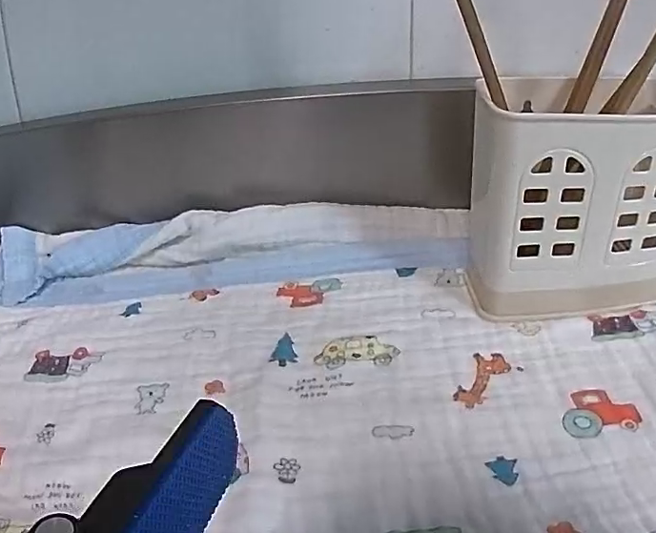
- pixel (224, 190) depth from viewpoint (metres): 0.453
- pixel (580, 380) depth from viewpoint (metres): 0.313
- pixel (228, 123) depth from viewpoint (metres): 0.425
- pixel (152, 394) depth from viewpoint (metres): 0.338
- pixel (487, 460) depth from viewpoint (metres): 0.277
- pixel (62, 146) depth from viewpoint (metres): 0.433
